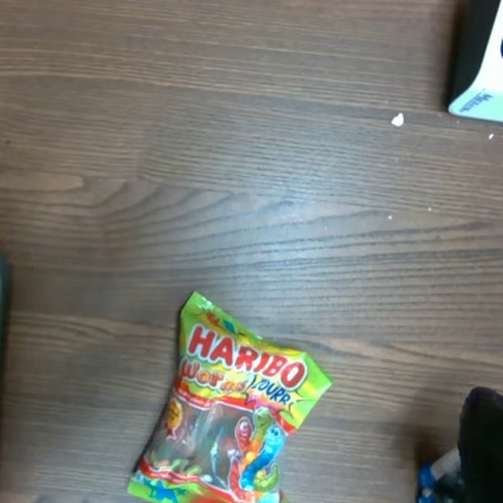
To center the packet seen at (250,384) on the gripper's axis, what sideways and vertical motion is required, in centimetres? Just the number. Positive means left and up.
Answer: -2.9, -19.0
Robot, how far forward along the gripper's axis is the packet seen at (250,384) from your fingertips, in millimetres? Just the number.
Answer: 218
